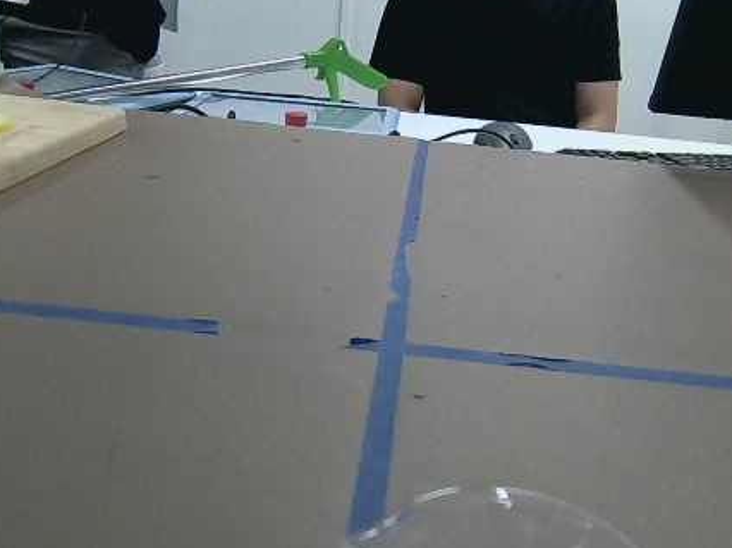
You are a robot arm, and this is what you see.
The real-world distance between point (246, 414) and point (411, 0) is approximately 1.46 metres.
The distance from point (215, 306) to point (105, 7) is 1.47 metres.
Out of point (246, 414) and point (172, 131), closest to the camera is point (246, 414).
The z-distance from the camera to point (411, 0) is 1.60 metres.
Point (418, 60) is at a depth of 1.60 metres.
Point (215, 306) appears at a camera distance of 0.35 metres.
